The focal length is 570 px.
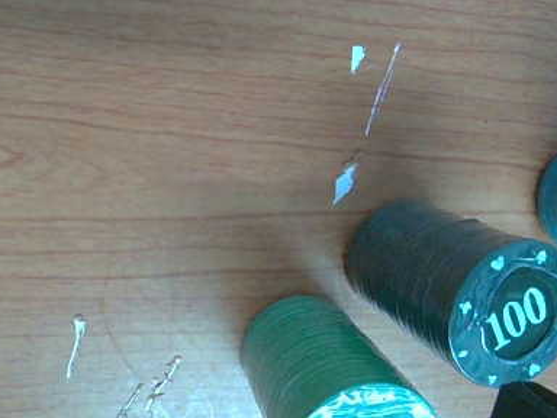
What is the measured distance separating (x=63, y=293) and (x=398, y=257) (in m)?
0.097

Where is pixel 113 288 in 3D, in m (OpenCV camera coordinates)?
(-0.049, 0.024, 0.166)

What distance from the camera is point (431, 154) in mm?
190

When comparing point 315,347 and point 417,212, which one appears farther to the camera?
point 417,212

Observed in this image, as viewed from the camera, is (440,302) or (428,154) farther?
(428,154)

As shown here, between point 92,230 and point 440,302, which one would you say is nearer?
point 440,302

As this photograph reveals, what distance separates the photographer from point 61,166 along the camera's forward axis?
15.6cm

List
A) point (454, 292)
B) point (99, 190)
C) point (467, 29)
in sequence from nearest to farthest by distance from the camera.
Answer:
point (454, 292), point (99, 190), point (467, 29)

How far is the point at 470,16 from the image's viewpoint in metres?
0.186

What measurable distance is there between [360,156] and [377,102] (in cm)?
1.8

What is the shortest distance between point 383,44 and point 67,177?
104mm

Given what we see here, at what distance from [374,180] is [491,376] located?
6.9cm

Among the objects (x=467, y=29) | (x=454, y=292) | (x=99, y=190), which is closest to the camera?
(x=454, y=292)

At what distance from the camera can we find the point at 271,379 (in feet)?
0.499

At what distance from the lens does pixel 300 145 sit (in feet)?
0.578

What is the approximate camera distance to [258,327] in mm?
174

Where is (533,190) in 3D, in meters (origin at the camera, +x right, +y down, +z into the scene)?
(0.088, -0.006, 0.204)

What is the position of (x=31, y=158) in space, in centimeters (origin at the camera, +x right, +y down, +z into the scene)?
(-6.9, -1.4, 15.3)

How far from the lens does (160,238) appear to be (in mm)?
168

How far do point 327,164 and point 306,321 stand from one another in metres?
0.049

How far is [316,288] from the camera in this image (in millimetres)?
186

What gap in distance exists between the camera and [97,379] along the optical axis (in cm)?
16.9

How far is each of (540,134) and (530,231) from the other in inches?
1.33
